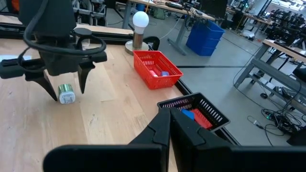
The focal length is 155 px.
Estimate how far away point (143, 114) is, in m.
0.386
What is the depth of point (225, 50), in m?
3.989
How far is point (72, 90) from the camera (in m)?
0.343
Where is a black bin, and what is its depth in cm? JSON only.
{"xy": [198, 110], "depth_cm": 43.2}
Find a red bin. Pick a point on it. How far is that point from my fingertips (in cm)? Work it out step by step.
Where the fingertips would meet: pixel (168, 113), depth ≈ 10.9 cm
Red bin: pixel (157, 69), depth ≈ 56.9 cm
Forward = object depth − fingertip depth = 56.9 − 10.9 = 46.0 cm
Right of the fingertips ≈ 0.6 cm
Down from the fingertips ≈ -8.2 cm
Straight-line distance = √(forward² + right² + down²) = √(46.0² + 0.6² + (-8.2)²) = 46.7 cm
